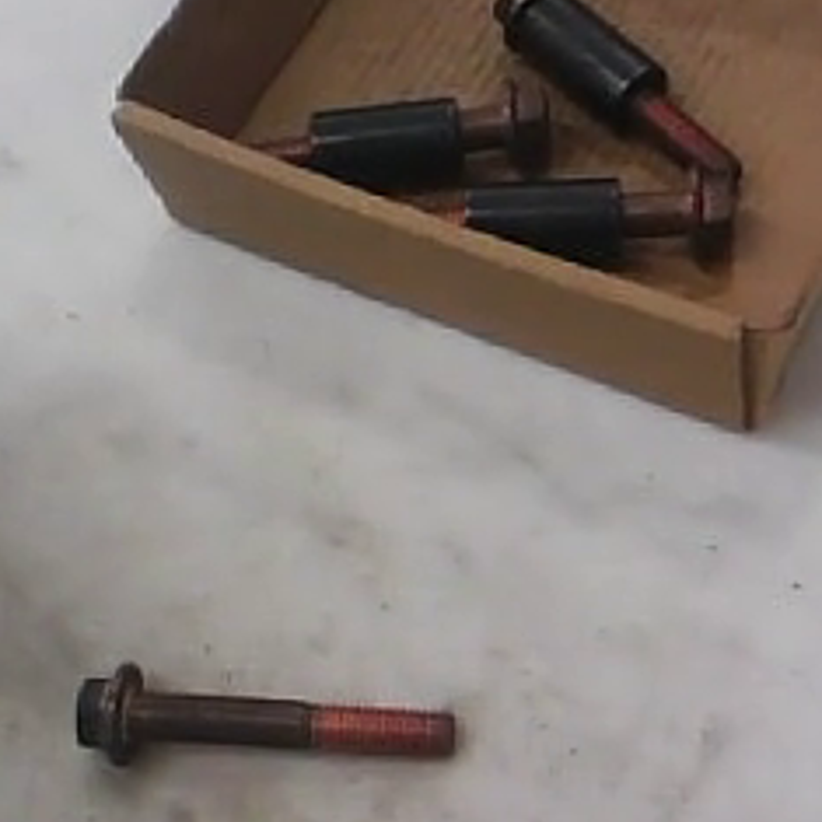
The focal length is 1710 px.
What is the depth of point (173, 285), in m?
0.402
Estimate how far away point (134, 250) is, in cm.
40.9
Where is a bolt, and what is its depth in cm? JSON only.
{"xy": [124, 718], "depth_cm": 33.8}
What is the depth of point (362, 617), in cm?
35.3
